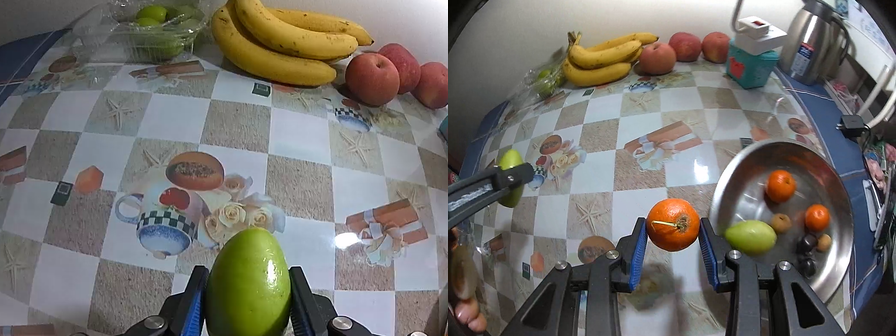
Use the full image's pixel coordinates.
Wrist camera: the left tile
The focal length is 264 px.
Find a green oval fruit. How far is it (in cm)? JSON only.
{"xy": [248, 292], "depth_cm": 8.9}
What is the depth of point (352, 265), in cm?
21.8
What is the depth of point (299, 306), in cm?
8.6
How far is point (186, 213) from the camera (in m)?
0.221
